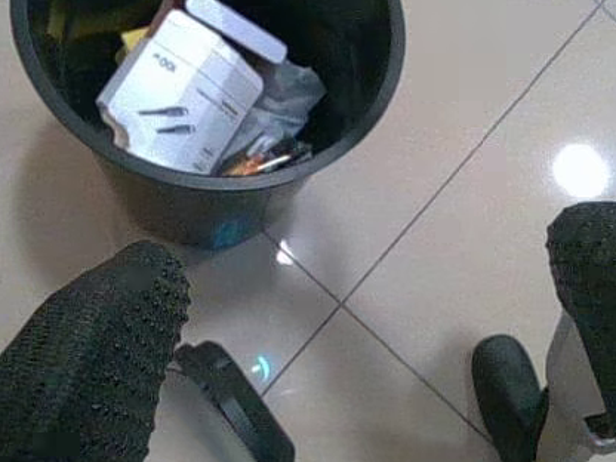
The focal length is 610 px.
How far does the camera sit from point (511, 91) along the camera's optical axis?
2.412 ft

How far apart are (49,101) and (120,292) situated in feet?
1.041

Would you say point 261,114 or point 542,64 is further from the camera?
point 542,64

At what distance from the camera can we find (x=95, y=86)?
53.1cm

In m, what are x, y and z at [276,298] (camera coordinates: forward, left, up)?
(0.617, 0.032, -0.069)

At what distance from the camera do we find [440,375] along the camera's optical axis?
632 millimetres

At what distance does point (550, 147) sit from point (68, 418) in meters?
0.746

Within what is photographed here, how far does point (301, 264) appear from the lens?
0.630 meters

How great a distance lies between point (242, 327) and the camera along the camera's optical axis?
0.604 m

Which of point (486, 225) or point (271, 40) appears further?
point (486, 225)

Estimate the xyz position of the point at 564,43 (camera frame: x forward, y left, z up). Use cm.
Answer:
(77.0, -33.7, 24.6)

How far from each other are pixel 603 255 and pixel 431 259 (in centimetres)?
58.1

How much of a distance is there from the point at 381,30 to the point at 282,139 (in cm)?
15.4

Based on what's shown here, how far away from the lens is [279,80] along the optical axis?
20.83 inches

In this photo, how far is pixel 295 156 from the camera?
0.546 meters

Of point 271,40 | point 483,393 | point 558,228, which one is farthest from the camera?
point 483,393

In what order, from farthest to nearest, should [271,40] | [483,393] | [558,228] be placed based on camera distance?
1. [483,393]
2. [271,40]
3. [558,228]

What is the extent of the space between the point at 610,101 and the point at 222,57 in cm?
53.6

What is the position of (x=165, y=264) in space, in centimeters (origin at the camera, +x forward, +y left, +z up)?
(9.5, 2.2, -0.5)

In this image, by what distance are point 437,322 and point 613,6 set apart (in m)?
0.516

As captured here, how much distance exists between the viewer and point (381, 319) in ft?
2.079

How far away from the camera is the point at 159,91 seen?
488mm

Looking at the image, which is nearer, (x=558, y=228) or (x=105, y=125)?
(x=558, y=228)
